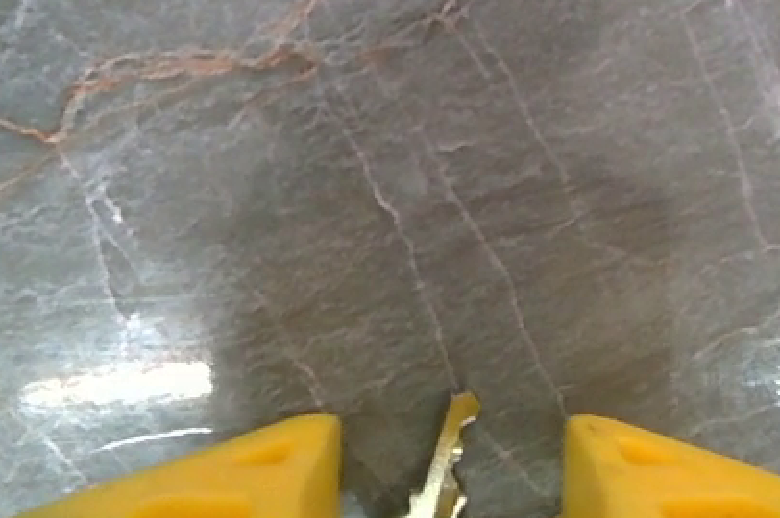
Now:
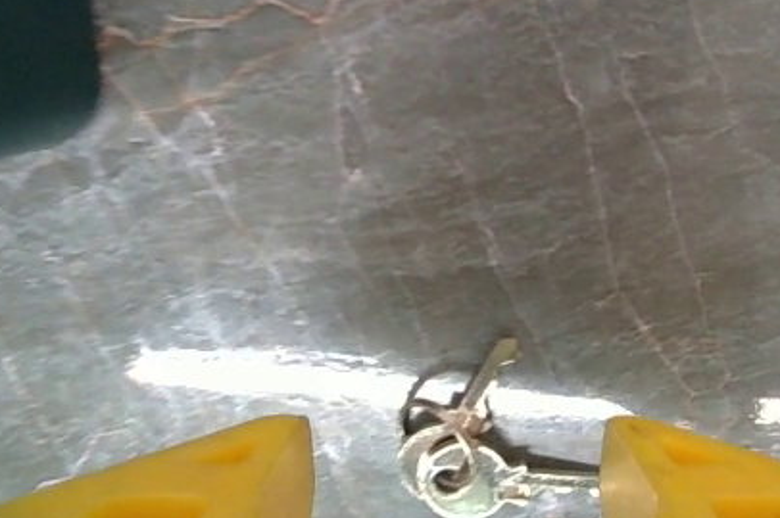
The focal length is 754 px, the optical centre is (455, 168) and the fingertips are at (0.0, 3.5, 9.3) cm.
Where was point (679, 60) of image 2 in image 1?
[506, 148]
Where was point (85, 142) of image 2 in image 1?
out of view
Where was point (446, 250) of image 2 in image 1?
[260, 395]
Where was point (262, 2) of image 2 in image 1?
out of view
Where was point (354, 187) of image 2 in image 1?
[133, 335]
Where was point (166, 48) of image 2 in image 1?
out of view
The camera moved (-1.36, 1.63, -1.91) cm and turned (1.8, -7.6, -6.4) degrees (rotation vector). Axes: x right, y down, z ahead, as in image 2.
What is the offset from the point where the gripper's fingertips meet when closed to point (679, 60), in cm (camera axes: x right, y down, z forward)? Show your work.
In image 1: (506, 148)
Lens distortion: small
Corrected for the turn = (506, 148) rotated by (-1.8, 7.6, 6.4) degrees = (608, 183)
Shift in y = 183 - 60 = 123 px
Pixels from centre = 183 - 168 = 15 px
Depth = (focal length * move down - pixels from centre * move ahead) / shift = (754 * 1.63 - 15 * (-1.91)) / 123 = (1229.02 - (-28.65)) / 123 = 1257.67 / 123 = 10.2 cm
Right of the camera = (x - centre x) * depth / focal length = (679 - 455) * 10.2 / 754 = 3.0 cm
Down from the camera = (y - centre y) * depth / focal length = (60 - 168) * 10.2 / 754 = -1.5 cm
From the fingertips = (right, down, depth) - fingertips = (3.0, -1.5, 10.2) - (0.0, 3.5, 9.3) = (3.0, -5.0, 0.9) cm
If I closed now, would that point be between the fingertips? no
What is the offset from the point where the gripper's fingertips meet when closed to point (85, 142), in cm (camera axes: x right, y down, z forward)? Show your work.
In image 1: out of view, so can't triangulate
Depth ~ 11.9 cm
Right of the camera = (x - centre x) * depth / focal length = (85 - 455) * 11.9 / 754 = -5.8 cm
Down from the camera = (y - centre y) * depth / focal length = (142 - 168) * 11.9 / 754 = -0.4 cm
From the fingertips = (right, down, depth) - fingertips = (-5.8, -0.4, 11.9) - (0.0, 3.5, 9.3) = (-5.8, -3.9, 2.6) cm
If I closed now, would that point be between the fingertips? no
